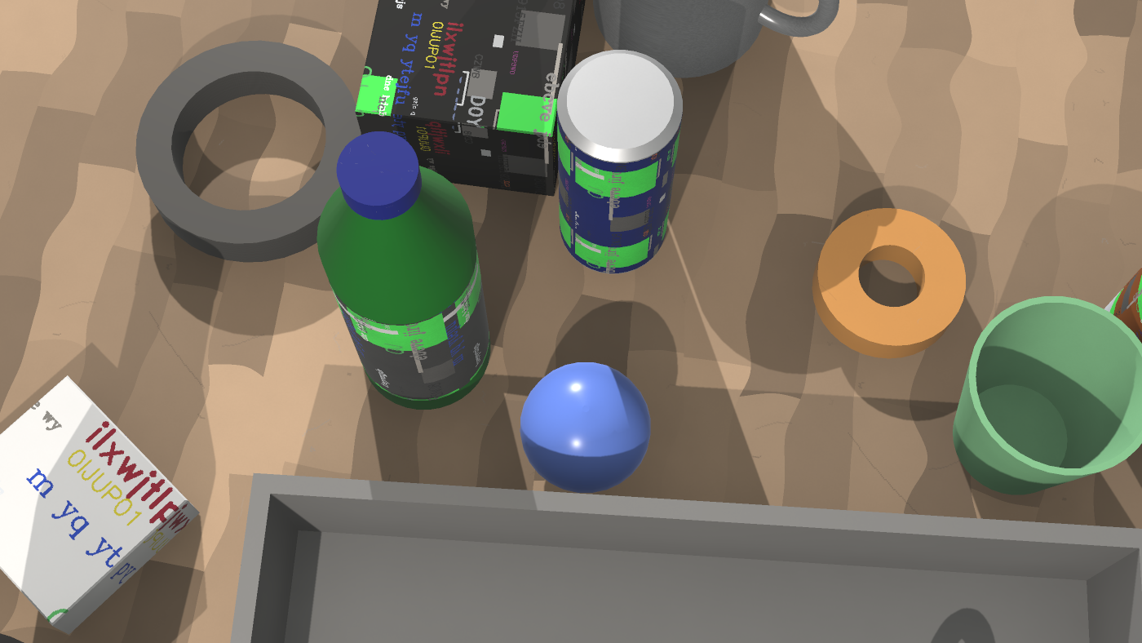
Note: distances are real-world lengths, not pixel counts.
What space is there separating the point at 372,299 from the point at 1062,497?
0.343 meters

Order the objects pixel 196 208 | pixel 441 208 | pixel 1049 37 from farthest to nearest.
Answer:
1. pixel 1049 37
2. pixel 196 208
3. pixel 441 208

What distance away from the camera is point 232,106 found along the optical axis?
812 millimetres

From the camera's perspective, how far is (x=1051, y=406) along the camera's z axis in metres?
0.753

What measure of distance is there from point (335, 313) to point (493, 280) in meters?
0.079

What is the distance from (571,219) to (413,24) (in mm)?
121

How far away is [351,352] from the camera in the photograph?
0.767m

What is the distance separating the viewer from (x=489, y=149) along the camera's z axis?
754 millimetres

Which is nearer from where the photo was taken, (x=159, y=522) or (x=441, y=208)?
(x=441, y=208)

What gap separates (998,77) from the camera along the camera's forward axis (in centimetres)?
81.7

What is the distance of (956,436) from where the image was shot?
73.8cm

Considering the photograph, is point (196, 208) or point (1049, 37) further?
point (1049, 37)

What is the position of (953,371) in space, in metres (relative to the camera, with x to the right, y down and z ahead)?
(0.184, 0.024, 0.763)

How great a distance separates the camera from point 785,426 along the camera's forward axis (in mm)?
754

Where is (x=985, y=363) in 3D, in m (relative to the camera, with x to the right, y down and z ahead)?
(0.188, 0.019, 0.719)

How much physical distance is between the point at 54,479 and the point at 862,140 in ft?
1.395

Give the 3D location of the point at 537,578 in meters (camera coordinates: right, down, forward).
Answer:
(-0.015, 0.118, 0.726)

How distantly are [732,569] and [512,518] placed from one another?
113 millimetres

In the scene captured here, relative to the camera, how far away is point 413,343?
2.185ft

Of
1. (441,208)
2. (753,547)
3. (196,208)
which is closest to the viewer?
(441,208)

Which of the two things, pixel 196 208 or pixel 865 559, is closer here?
pixel 865 559

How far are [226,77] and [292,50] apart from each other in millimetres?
36

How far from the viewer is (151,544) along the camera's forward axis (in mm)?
720
